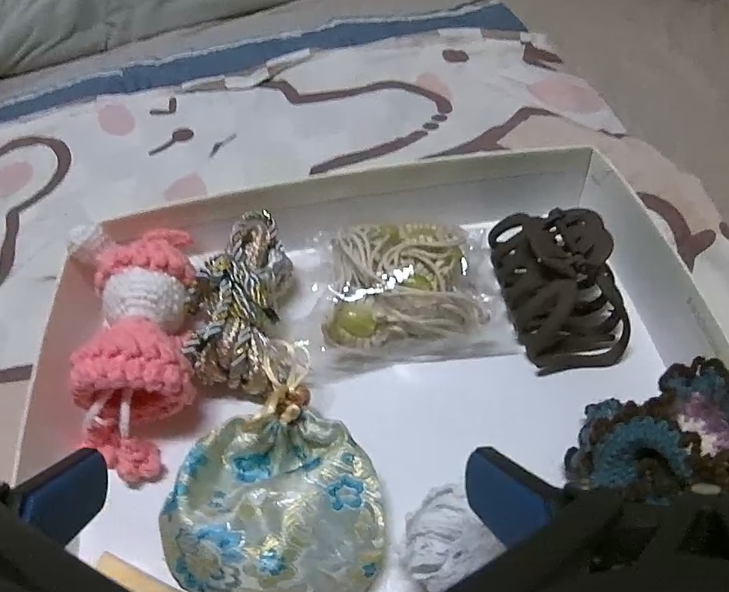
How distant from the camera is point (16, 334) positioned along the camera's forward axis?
29.4 centimetres

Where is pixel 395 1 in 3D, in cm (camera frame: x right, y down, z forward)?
(4.5, -34.4, 58.7)

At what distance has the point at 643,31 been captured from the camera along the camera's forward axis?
0.557 meters

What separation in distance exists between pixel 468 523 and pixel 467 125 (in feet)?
0.990

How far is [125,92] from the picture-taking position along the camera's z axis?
46.6 cm

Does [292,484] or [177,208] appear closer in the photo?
[292,484]

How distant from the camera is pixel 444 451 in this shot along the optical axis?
0.247 metres

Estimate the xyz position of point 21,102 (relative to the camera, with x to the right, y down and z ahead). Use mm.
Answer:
(-350, -208, 475)

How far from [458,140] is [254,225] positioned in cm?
17.8

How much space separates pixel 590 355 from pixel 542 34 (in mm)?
358

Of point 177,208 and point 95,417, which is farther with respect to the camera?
point 177,208

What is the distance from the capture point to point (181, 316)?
268mm

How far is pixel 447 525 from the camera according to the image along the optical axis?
0.186m

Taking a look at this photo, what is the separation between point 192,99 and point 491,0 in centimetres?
36.1

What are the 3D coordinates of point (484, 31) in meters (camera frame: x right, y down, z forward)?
(0.118, -0.245, 0.470)

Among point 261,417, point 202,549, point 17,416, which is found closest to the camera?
point 202,549

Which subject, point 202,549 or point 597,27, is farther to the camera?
point 597,27

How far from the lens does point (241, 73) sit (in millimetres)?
467

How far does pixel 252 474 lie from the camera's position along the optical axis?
219 millimetres

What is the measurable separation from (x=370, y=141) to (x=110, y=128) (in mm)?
219

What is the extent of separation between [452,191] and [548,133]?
112 mm

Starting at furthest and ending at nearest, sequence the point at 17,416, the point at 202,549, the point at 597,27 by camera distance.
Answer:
the point at 597,27 > the point at 17,416 > the point at 202,549

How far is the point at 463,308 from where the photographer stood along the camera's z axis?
27.2cm
